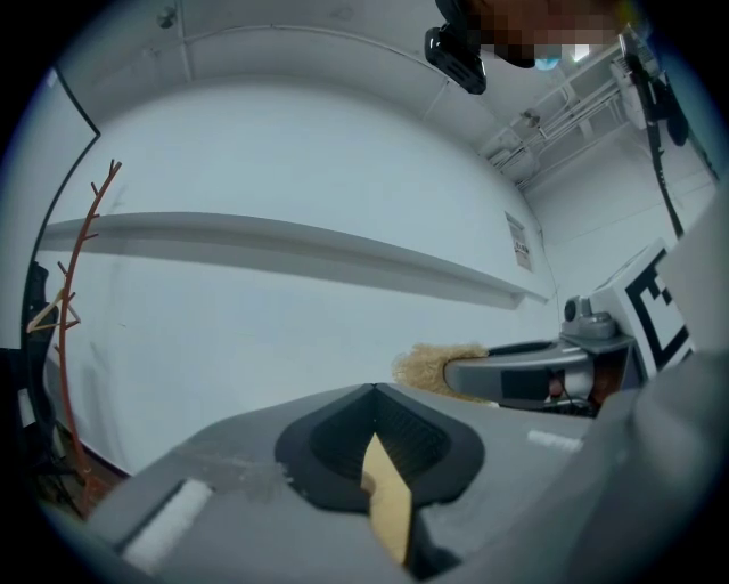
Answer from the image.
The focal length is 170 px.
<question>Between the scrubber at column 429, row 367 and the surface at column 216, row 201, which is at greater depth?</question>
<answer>The surface at column 216, row 201.</answer>
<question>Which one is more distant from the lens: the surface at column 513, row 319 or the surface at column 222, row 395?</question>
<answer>The surface at column 513, row 319.</answer>
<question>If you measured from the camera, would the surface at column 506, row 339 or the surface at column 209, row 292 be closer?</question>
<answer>The surface at column 209, row 292.</answer>
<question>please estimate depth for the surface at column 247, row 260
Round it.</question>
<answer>~0.62 metres.</answer>
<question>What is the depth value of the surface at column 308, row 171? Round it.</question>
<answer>~0.62 metres.</answer>
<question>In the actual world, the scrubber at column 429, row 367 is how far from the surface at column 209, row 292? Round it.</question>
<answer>~0.79 metres.</answer>
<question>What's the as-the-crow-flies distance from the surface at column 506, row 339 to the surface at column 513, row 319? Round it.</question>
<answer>~0.21 metres.</answer>
